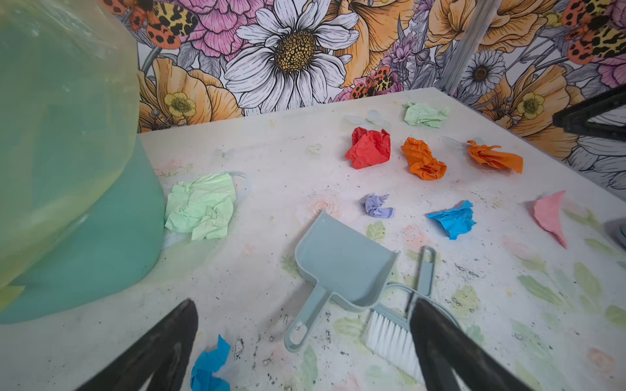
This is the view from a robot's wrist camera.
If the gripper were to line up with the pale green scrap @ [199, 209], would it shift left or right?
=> left
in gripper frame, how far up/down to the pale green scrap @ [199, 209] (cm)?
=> down: 9.0 centimeters
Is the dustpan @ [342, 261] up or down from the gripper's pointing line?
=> down
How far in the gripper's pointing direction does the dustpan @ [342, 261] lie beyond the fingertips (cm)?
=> approx. 17.6 centimeters
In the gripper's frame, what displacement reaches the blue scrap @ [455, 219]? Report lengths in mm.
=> right: 246 millimeters; down: 112 millimeters; forward: 231 millimeters
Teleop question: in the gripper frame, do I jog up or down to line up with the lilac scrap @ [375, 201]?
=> down
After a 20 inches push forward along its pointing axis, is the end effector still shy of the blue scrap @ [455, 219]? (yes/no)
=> no
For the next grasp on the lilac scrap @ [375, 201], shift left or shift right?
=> right
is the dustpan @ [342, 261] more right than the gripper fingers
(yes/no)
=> yes
